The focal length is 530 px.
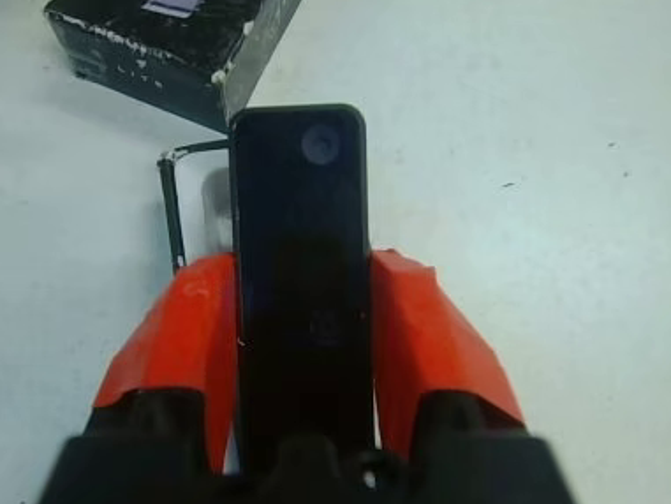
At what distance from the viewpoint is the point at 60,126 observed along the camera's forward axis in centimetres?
16.0

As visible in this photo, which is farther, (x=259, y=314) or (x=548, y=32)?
(x=548, y=32)

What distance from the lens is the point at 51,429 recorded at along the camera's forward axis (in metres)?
0.13

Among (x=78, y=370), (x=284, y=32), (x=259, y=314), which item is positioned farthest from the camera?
(x=284, y=32)

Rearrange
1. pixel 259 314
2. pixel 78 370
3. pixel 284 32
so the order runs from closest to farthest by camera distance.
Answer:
pixel 259 314 → pixel 78 370 → pixel 284 32

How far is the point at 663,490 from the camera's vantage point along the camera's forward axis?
13.8cm

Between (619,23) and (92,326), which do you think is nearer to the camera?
(92,326)

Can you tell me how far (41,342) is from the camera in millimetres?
136

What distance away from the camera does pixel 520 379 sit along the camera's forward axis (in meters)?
0.14

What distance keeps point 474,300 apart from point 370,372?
0.05 m

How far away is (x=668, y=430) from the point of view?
5.66 inches

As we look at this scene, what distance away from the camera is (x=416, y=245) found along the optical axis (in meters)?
0.15

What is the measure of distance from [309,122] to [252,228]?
0.080 ft

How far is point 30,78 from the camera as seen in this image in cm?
16.5

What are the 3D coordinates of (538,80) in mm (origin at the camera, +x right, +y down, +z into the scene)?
(64, -54, 179)

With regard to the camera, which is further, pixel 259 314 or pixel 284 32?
pixel 284 32

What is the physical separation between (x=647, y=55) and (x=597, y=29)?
0.059ft

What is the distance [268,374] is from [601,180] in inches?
4.72

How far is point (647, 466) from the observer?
0.14 m

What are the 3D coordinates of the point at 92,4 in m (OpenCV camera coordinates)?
(-0.064, -0.065, 0.143)

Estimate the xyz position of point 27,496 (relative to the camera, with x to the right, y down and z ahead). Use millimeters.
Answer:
(-78, 61, 122)

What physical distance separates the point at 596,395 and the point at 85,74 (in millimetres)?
175

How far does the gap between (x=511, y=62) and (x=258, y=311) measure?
0.12 meters
